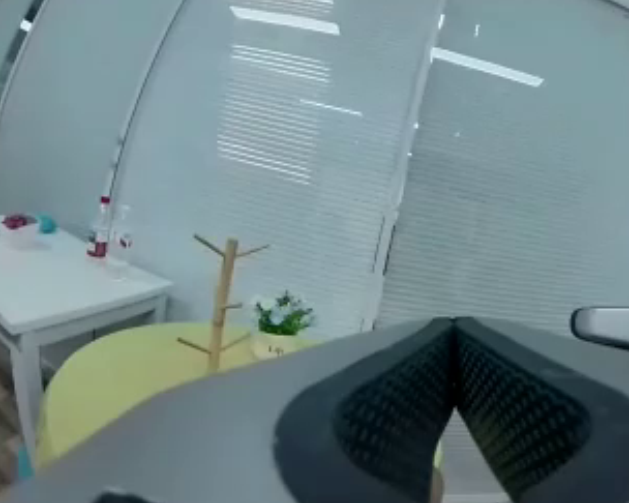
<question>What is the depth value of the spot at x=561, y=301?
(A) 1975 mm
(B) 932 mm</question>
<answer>B</answer>
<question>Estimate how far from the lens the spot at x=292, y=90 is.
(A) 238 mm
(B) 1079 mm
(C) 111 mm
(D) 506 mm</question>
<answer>B</answer>
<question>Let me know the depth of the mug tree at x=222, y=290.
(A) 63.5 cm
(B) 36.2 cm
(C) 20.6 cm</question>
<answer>A</answer>
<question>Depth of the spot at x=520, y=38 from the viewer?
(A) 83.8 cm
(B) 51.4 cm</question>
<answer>A</answer>
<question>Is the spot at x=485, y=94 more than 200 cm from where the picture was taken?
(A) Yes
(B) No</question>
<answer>B</answer>
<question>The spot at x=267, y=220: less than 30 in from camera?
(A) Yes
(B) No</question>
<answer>B</answer>
